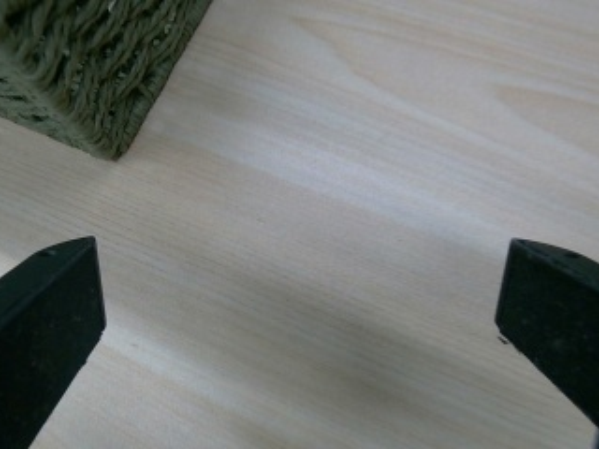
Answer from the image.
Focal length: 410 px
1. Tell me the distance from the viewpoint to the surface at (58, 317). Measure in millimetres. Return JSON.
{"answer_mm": 67}
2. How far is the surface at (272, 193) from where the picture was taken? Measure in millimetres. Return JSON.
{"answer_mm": 152}
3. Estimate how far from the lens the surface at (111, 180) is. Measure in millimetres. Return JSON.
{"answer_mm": 154}
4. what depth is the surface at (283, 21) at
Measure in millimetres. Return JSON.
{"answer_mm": 173}
